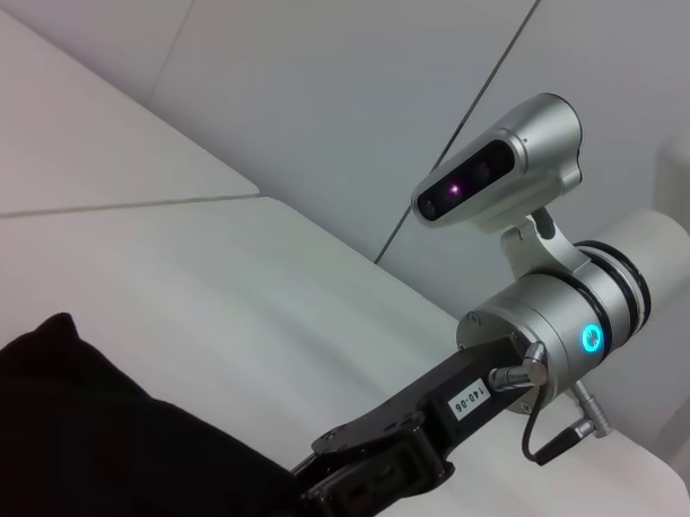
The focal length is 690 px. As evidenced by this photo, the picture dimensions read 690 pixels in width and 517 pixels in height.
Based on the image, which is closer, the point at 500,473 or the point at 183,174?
the point at 500,473

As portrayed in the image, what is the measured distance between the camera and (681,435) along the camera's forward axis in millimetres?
788

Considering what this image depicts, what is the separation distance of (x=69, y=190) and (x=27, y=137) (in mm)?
90

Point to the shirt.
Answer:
[90,439]

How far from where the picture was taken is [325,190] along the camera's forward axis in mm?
868

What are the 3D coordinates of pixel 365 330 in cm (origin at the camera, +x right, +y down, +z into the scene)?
(1.9, 6.7, 63.9)

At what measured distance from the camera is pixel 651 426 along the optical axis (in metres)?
0.795

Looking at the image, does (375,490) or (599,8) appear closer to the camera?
(375,490)

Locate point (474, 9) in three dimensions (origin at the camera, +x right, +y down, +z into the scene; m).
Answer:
(0.145, -0.279, 0.779)

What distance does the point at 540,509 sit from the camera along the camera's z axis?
51.0cm

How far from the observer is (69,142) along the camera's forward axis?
0.657m

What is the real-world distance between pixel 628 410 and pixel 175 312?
22.19 inches

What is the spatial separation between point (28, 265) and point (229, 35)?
524 millimetres

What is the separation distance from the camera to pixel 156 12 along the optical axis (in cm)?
89.6

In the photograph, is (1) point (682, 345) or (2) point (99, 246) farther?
(1) point (682, 345)

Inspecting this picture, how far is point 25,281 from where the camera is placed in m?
0.419

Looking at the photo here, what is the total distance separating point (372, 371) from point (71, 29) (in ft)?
2.204

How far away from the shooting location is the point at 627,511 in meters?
0.586

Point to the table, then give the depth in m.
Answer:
[214, 280], 0.562 m
